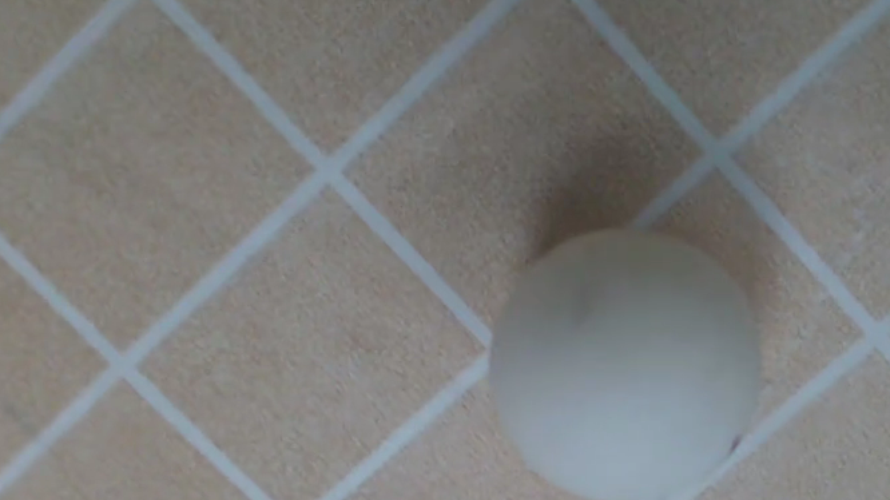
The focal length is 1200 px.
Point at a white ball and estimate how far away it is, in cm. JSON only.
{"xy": [627, 346], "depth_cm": 15.5}
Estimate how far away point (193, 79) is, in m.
0.18
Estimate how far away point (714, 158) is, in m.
0.19
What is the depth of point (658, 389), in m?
0.16
